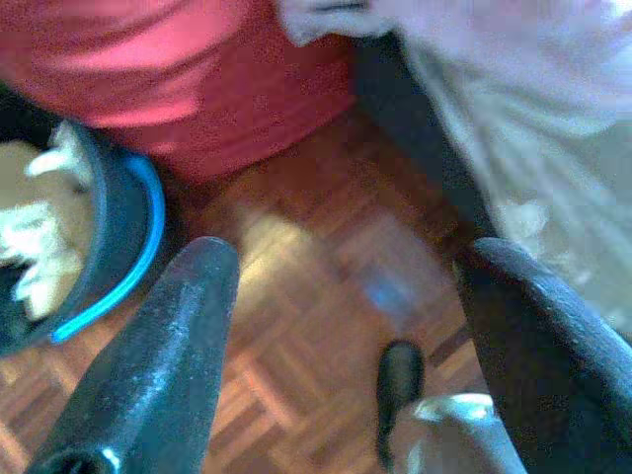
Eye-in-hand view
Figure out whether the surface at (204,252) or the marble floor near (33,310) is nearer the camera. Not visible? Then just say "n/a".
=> n/a
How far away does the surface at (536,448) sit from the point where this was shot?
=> Roughly 69 millimeters.
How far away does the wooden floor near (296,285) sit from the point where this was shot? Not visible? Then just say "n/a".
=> Roughly 661 millimeters.
